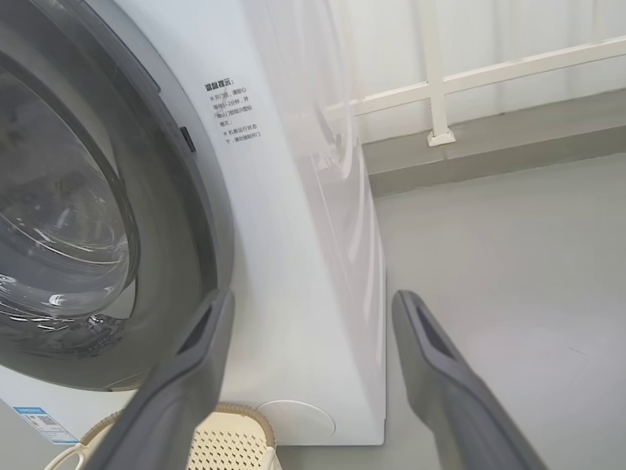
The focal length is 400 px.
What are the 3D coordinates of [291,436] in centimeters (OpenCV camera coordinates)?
(-3.2, 28.5, 54.5)

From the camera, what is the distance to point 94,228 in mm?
387

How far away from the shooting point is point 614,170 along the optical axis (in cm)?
101.2

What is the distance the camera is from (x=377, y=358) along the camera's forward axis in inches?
22.83

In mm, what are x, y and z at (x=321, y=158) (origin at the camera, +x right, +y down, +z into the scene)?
(7, -77, 415)

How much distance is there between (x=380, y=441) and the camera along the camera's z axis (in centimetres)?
52.8

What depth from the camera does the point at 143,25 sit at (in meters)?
0.286

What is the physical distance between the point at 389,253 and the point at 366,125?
0.563 m

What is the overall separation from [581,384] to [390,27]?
1065 mm

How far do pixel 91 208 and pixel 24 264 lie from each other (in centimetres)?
14.3

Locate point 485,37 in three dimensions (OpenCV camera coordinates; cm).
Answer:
(48.6, -55.9, 119.4)

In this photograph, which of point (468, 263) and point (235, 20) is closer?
point (235, 20)

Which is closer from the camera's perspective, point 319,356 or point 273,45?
point 273,45

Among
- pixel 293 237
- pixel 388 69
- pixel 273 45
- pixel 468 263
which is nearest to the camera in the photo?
pixel 273 45

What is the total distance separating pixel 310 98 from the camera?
0.403 meters

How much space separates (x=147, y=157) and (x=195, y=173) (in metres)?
0.034

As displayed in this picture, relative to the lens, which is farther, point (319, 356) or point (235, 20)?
point (319, 356)

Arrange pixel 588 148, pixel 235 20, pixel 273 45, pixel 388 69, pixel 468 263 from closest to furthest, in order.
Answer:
pixel 235 20 < pixel 273 45 < pixel 468 263 < pixel 588 148 < pixel 388 69

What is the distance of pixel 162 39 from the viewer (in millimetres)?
289

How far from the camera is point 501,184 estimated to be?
3.624ft

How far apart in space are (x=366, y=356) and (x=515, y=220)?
0.622 metres

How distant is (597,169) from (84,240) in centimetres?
115.4

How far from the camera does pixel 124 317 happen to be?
412 mm
